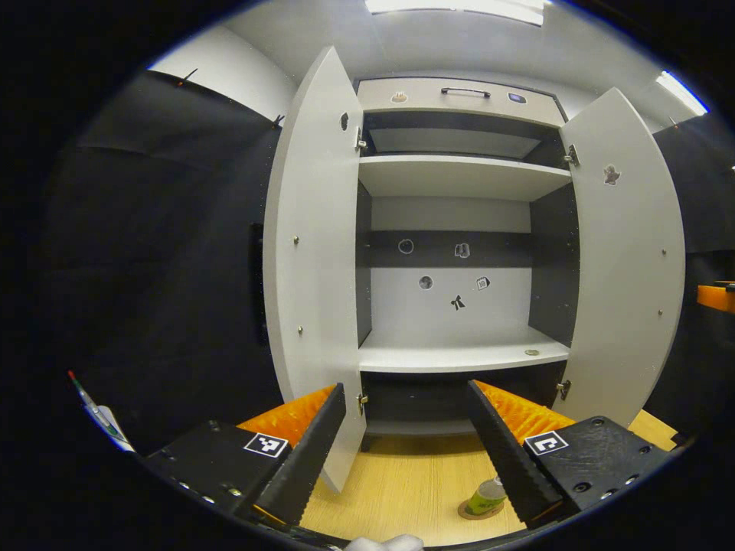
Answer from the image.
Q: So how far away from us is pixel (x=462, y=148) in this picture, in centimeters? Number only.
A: 60.2
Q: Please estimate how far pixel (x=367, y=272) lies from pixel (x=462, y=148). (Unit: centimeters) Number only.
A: 50.8
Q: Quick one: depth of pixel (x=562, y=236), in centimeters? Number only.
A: 44.4
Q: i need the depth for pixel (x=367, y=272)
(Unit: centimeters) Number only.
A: 65.4
